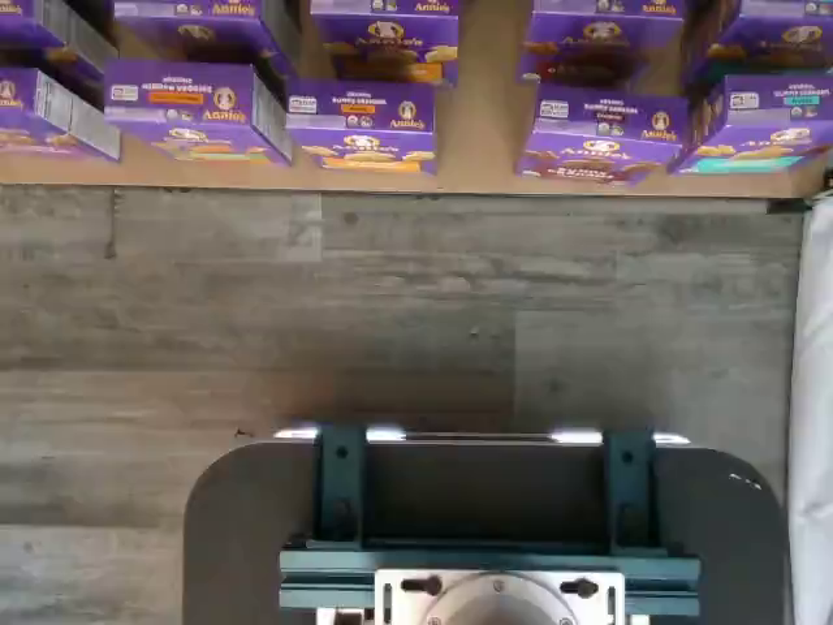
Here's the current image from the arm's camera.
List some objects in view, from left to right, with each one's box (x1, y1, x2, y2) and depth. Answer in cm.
purple snack box: [0, 68, 120, 160], 76.0 cm
brown wooden shelf: [0, 0, 823, 198], 92.1 cm
purple snack box: [105, 60, 292, 164], 73.5 cm
purple snack box: [288, 81, 436, 173], 72.9 cm
purple snack box: [311, 0, 461, 85], 78.8 cm
purple snack box: [518, 85, 689, 185], 72.5 cm
purple snack box: [519, 0, 686, 86], 78.0 cm
purple snack box: [673, 73, 833, 173], 72.5 cm
purple snack box: [683, 0, 833, 82], 76.1 cm

